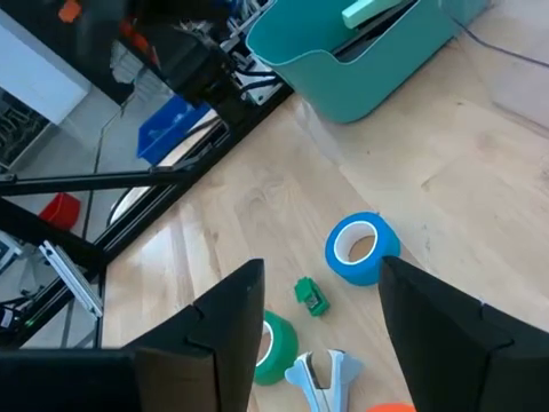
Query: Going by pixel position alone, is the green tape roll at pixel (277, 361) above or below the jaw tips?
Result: Below.
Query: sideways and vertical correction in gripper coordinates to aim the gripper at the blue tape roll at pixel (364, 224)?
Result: Right by 5.9 centimeters; down by 7.4 centimeters.
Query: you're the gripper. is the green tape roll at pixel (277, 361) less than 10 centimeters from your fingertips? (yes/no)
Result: no
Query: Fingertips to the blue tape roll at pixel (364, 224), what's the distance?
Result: Roughly 23.1 centimeters.
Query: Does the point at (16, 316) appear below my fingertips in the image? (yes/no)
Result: Yes.
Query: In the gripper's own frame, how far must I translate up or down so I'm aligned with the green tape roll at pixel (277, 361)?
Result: Down by 17.5 centimeters.
